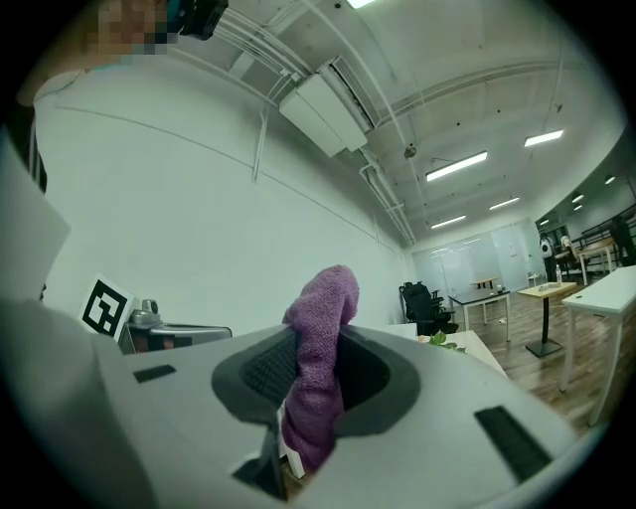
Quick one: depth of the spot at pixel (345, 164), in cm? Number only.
242.8
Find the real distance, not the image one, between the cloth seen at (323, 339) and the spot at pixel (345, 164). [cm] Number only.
288.9
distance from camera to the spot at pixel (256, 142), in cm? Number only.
109.5
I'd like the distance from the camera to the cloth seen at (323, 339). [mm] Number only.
82
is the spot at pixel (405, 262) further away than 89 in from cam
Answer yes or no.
yes
